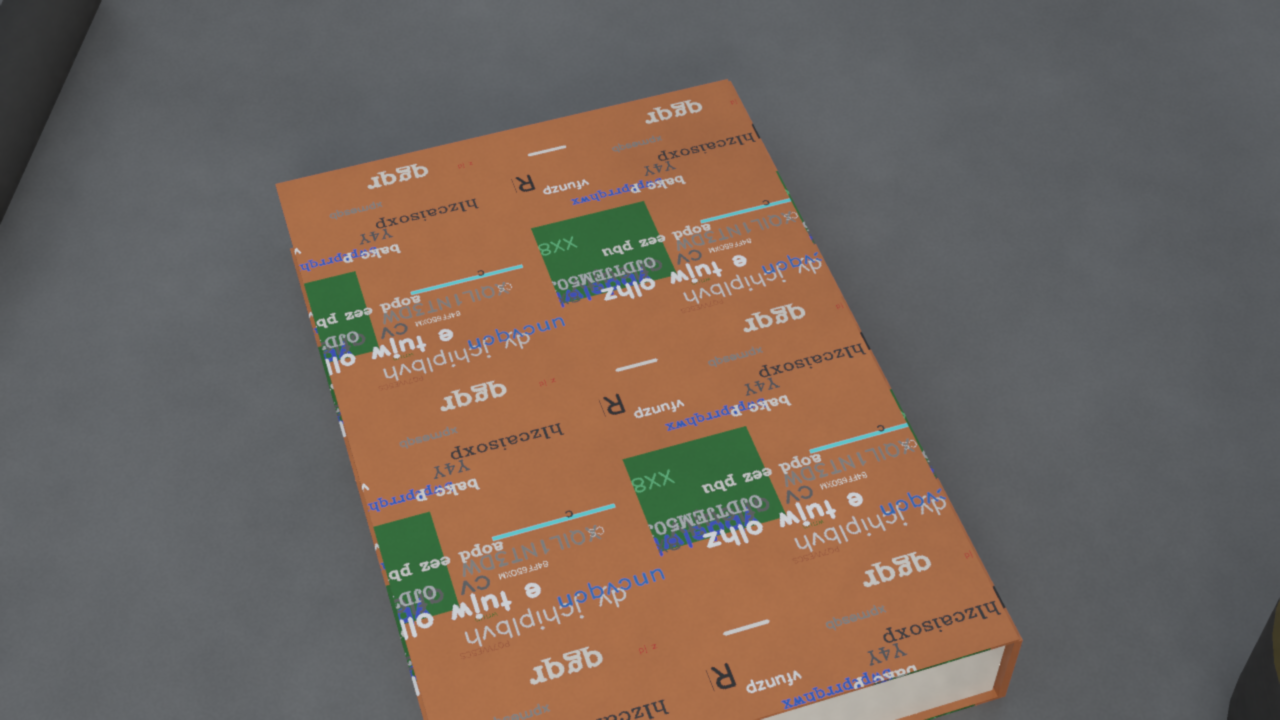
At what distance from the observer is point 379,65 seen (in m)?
0.551

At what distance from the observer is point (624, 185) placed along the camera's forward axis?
0.483 m

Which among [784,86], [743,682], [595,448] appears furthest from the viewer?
[784,86]

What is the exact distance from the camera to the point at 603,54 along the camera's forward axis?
553mm

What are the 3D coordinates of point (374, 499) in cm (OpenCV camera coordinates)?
(-6.0, 3.2, 42.2)

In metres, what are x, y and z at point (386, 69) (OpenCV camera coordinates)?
(-0.075, -0.086, 0.550)

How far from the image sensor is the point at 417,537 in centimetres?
41.6

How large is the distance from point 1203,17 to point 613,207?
207mm

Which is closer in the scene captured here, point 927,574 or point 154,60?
point 927,574

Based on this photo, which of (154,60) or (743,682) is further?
(154,60)

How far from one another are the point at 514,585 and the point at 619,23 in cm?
21.7

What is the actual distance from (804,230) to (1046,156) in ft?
0.307

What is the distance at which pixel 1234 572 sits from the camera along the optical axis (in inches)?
17.32

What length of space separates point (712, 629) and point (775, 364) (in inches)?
2.95

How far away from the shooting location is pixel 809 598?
40.6 cm

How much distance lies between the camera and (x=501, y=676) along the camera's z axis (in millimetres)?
394

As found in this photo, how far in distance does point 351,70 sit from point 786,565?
0.224 meters

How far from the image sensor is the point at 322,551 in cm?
44.5

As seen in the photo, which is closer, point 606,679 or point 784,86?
point 606,679

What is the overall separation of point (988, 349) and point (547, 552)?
13.9 centimetres

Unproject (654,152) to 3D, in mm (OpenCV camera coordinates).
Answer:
(4, -55, 491)

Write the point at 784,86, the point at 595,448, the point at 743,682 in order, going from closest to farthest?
the point at 743,682
the point at 595,448
the point at 784,86

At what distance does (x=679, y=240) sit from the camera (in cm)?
47.1
